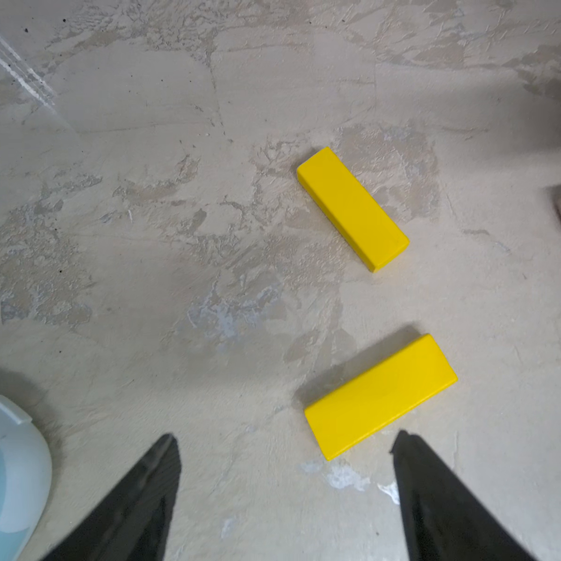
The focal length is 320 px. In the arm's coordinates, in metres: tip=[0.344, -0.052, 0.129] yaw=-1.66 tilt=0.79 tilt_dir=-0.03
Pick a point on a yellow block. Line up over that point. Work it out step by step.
Yellow block: at (415, 372)
Where the gripper would land: (306, 418)
Gap right in the picture ~ 0.066 m
Gap up in the picture ~ 0.024 m
Picture right, in the arm's axes = (cos(yaw), sin(yaw)) = (cos(-1.66), sin(-1.66)) = (-0.089, -0.996)
Picture up, in the arm's axes = (-sin(yaw), cos(yaw)) = (0.996, -0.089)
Move = gap right * picture right + gap up * picture up = 0.066 * (-0.089, -0.996) + 0.024 * (0.996, -0.089) = (0.018, -0.068) m
New position = tip + move = (0.344, -0.052) + (0.018, -0.068) = (0.362, -0.120) m
Length of the move = sqrt(0.018**2 + (-0.068)**2) = 0.070 m
Lined up before the move (within 0.02 m)? 0.070 >= 0.02, so no
